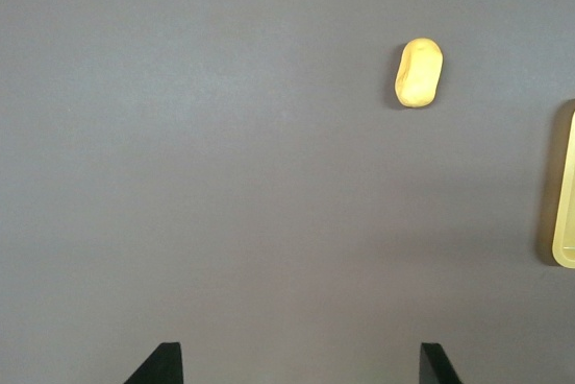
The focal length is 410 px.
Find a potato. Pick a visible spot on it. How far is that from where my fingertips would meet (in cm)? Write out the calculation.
Where the fingertips would meet: pixel (301, 370), depth ≈ 16.4 cm
Potato: pixel (418, 72), depth ≈ 54.2 cm
Ahead = object depth - fingertip depth = 54.2 - 16.4 = 37.8 cm
Right of the fingertips ≈ 13.3 cm
Down from the fingertips ≈ -25.7 cm
Straight-line distance = √(ahead² + right² + down²) = √(37.8² + 13.3² + (-25.7)²) = 47.6 cm
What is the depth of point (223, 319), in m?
0.68
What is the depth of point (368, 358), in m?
0.68
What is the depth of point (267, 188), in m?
0.63
